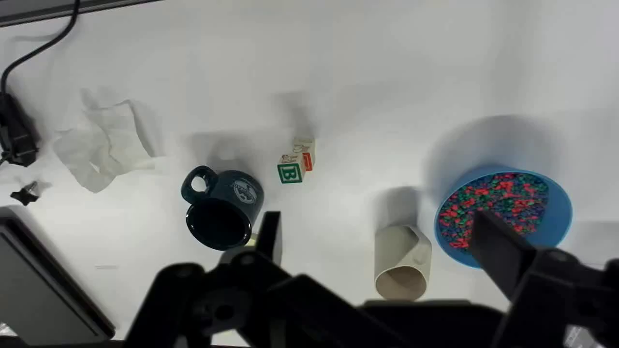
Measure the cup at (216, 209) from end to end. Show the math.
Real span ≈ 12.5 cm
Edges: (205, 244), (230, 170)
Apparent span = √((230 − 205)² + (244 − 170)²) = 78 px
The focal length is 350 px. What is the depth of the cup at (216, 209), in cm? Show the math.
Depth = focal length × real span ÷ apparent span = 350 × 12.5 ÷ 78 = 56.1 cm
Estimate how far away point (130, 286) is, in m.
0.825
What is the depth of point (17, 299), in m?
0.837
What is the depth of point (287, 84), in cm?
50.6
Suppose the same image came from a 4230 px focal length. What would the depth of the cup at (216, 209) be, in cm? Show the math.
Depth = focal length × real span ÷ apparent span = 4230 × 12.5 ÷ 78 = 677.9 cm
